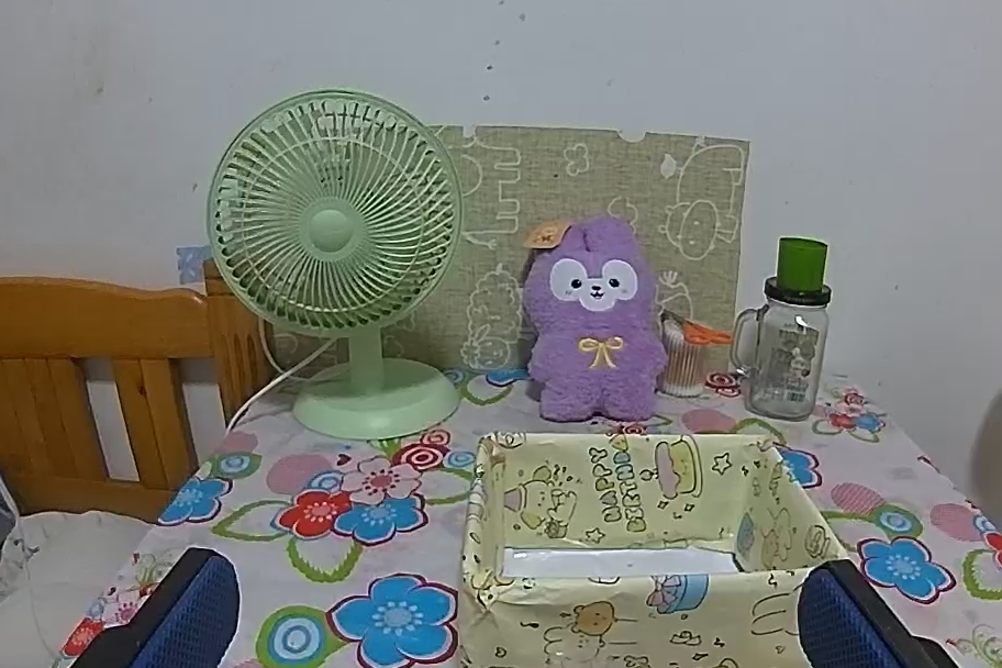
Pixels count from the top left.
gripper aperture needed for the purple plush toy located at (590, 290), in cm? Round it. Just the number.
12
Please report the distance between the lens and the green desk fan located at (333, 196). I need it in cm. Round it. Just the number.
52
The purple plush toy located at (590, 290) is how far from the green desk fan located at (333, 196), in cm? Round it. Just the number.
28
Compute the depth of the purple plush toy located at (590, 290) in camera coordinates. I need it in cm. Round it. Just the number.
68
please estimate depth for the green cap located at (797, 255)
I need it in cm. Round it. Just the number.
63
